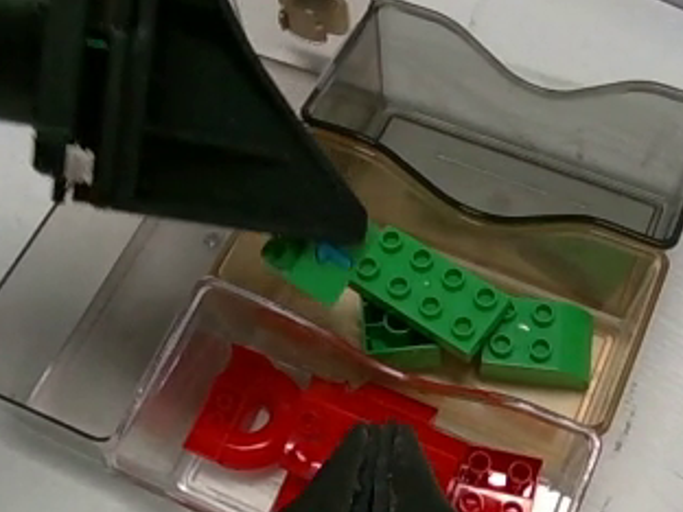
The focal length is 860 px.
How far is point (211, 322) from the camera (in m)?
0.335
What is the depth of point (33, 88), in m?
0.224
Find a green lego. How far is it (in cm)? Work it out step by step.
Position in the image: (441, 298)
Endpoints: (406, 320), (445, 259)
Apparent size = √((445 − 406)² + (320 − 259)²) = 72 px
Physical size ≈ 3.1 cm
Distance from the camera = focal length × physical size ÷ apparent size = 860 × 3.1 ÷ 72 = 37.0 cm
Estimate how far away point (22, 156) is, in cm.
43.0
